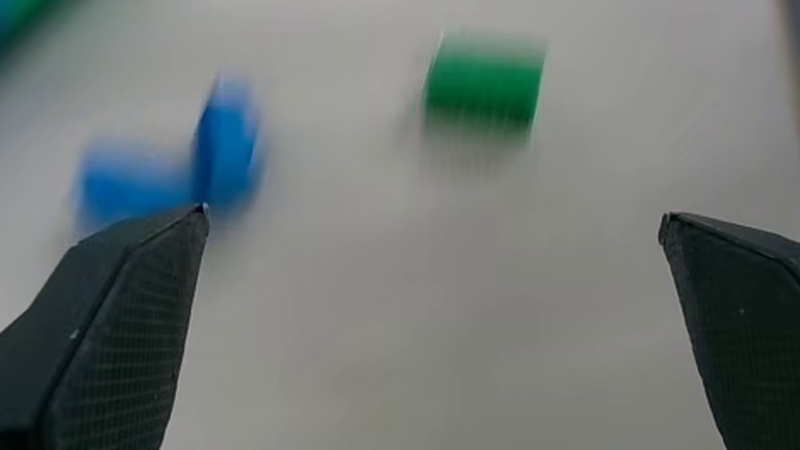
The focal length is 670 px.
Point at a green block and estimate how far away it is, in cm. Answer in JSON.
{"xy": [481, 77], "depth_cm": 19.8}
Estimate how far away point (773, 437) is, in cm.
7.3
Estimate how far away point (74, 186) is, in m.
0.188
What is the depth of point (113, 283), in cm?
6.9
